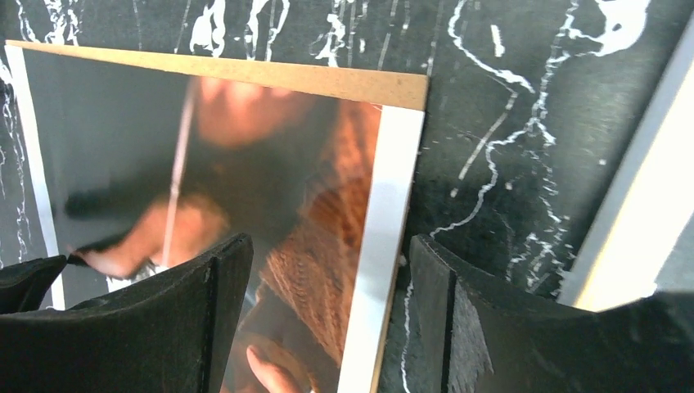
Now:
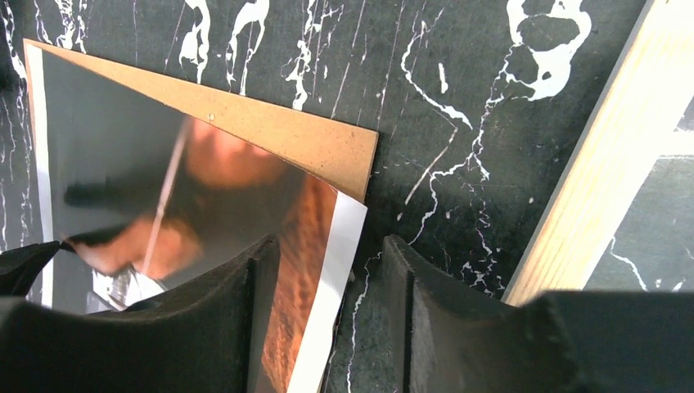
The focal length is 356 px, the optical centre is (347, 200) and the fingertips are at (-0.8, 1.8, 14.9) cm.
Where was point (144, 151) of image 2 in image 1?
[149, 133]
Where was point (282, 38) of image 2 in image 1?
[310, 13]
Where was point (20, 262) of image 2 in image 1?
[24, 275]
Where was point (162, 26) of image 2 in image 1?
[168, 13]
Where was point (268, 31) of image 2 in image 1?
[293, 7]
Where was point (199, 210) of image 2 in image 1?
[218, 178]
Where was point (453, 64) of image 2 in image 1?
[509, 24]
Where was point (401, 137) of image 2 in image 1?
[452, 109]
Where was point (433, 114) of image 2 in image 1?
[487, 80]
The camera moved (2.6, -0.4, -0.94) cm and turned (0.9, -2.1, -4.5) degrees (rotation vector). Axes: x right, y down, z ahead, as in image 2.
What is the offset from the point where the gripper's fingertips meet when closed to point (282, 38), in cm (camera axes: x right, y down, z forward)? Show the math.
In image 1: (310, 13)
Lens distortion: small
Corrected for the turn = (310, 13) rotated by (-0.9, 2.1, 4.5) degrees = (338, 19)
Shift in x = 338 - 282 = 56 px
Pixels from centre = 338 - 347 = -9 px
Depth = (focal length * move right - pixels from centre * move ahead) / shift = (356 * 2.6 - (-9) * (-0.94)) / 56 = (925.6 - 8.46) / 56 = 917.14 / 56 = 16.4 cm
Right of the camera = (x - centre x) * depth / focal length = (282 - 347) * 16.4 / 356 = -3.0 cm
Down from the camera = (y - centre y) * depth / focal length = (38 - 200) * 16.4 / 356 = -7.5 cm
From the fingertips = (right, down, depth) - fingertips = (-3.0, -7.5, 16.4) - (-0.8, 1.8, 14.9) = (-2.2, -9.3, 1.5) cm
If I closed now, would that point be between the fingertips? no
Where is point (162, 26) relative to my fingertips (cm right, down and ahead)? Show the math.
In image 1: (168, 13)
Lens distortion: small
Corrected for the turn = (168, 13) rotated by (-0.9, 2.1, 4.5) degrees = (200, 11)
Shift in x = 200 - 162 = 38 px
Pixels from centre = 200 - 347 = -147 px
Depth = (focal length * move right - pixels from centre * move ahead) / shift = (356 * 2.6 - (-147) * (-0.94)) / 38 = (925.6 - 138.18) / 38 = 787.42 / 38 = 20.7 cm
Right of the camera: about -10.9 cm
Down from the camera: about -10.2 cm
From the fingertips = (right, down, depth) - fingertips = (-10.9, -10.2, 20.7) - (-0.8, 1.8, 14.9) = (-10.1, -12.0, 5.8) cm
If I closed now, would that point be between the fingertips? no
